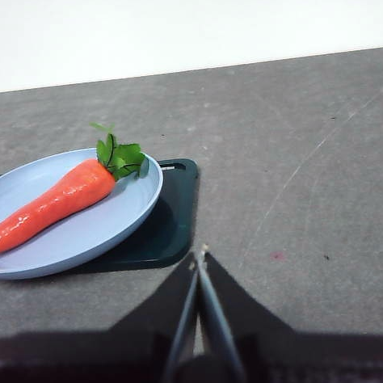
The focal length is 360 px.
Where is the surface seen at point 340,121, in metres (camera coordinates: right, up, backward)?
(0.185, 0.087, -0.451)

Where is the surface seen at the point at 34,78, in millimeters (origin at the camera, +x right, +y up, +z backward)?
(-325, 235, -764)

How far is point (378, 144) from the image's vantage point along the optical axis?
15.51 inches

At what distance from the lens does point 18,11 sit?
27.23 inches

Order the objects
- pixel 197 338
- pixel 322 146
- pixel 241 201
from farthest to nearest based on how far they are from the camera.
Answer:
pixel 322 146 > pixel 241 201 > pixel 197 338

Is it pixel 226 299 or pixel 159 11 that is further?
pixel 159 11

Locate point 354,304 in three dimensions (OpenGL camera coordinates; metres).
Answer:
(0.106, -0.074, -0.237)

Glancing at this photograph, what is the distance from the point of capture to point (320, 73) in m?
0.605

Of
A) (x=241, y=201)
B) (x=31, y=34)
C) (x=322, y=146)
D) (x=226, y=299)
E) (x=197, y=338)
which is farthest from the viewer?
(x=31, y=34)

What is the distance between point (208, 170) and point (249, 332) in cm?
33.0

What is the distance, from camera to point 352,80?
55.6 cm

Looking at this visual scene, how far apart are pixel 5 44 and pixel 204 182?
58.7 cm

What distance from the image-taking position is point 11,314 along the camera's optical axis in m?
0.277

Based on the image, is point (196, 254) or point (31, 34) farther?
point (31, 34)

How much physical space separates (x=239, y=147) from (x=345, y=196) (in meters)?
0.146

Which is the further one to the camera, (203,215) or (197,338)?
(203,215)

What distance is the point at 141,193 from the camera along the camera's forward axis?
36.3 cm

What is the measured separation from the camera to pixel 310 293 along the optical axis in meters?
0.250

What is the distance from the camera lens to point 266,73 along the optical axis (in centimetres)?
64.4

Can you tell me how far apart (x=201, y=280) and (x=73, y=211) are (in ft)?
0.863

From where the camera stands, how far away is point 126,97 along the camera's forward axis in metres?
0.648

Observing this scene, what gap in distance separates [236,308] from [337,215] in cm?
25.1

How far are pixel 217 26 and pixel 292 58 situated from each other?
156 millimetres
